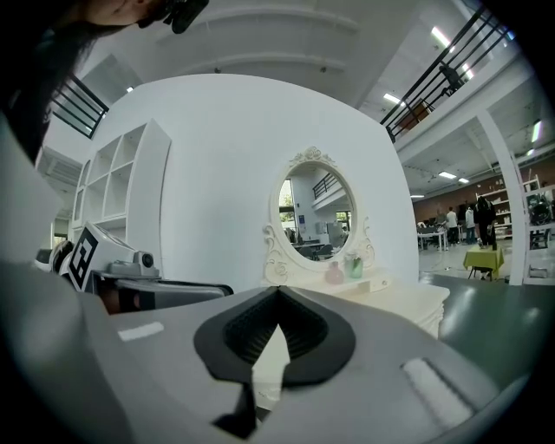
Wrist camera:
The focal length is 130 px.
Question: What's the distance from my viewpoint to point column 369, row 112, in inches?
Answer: about 110.9 in

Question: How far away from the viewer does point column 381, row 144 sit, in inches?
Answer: about 31.7 in

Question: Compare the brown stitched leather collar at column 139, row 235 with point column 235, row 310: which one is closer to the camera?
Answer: not in frame

